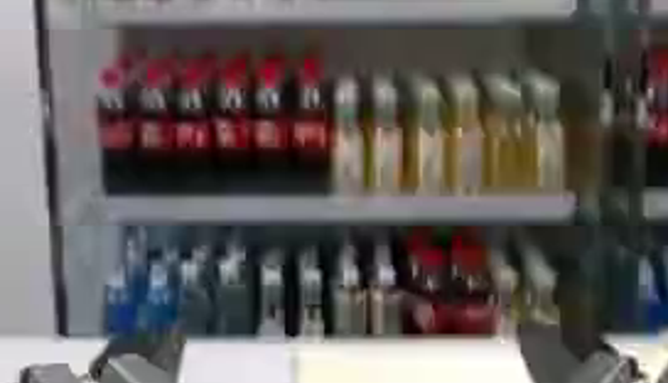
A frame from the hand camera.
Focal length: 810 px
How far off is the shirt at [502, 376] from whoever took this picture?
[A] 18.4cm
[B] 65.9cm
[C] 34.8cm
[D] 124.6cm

B

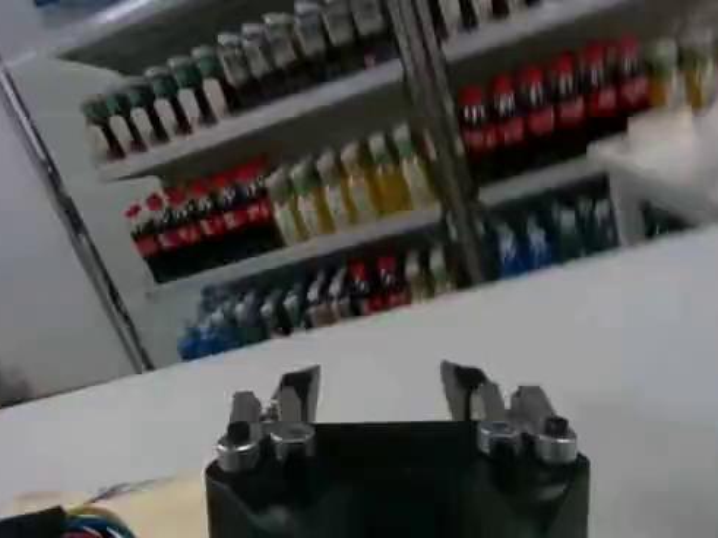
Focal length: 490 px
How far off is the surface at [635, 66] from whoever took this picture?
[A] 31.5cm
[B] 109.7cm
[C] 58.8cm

B

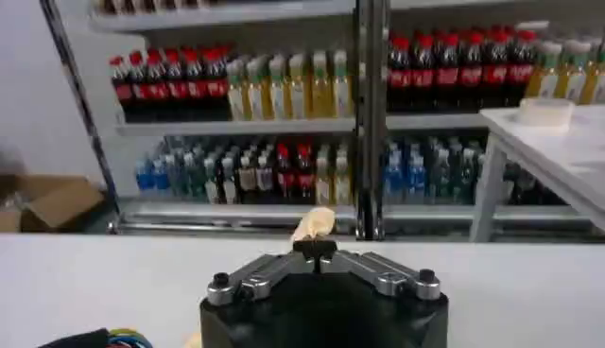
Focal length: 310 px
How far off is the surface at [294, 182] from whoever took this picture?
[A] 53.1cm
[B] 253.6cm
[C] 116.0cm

C

